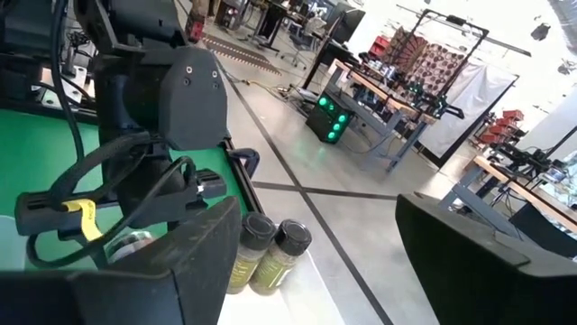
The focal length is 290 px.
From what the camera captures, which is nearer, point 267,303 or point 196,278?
point 196,278

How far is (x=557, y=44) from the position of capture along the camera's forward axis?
3.866 m

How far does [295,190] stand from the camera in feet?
7.904

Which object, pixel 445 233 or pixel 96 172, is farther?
pixel 96 172

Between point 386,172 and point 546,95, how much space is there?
100.02 inches

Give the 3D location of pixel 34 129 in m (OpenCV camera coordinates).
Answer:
(-0.399, -0.049, 0.458)

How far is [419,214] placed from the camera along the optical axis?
0.091m

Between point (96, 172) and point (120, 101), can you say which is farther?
point (96, 172)

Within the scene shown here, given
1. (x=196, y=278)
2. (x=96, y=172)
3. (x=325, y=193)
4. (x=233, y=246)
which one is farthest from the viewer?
(x=325, y=193)

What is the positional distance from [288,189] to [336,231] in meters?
0.510

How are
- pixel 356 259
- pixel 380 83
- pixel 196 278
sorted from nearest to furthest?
pixel 196 278, pixel 356 259, pixel 380 83

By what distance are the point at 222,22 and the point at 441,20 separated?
3.529 metres

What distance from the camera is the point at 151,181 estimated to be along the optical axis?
0.802ft

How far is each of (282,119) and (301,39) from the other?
2.319 meters

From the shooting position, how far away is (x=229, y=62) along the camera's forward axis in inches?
182.45

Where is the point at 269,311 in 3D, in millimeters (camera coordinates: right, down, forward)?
(-23, 198, 382)

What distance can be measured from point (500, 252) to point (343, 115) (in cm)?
361.7

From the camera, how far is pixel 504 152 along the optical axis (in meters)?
2.783

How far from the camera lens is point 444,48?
369.3cm

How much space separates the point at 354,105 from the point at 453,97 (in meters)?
1.860

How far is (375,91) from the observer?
321.6cm

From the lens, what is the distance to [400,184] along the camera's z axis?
143.71 inches

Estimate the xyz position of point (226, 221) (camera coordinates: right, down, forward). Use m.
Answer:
(-0.018, 0.019, 0.090)
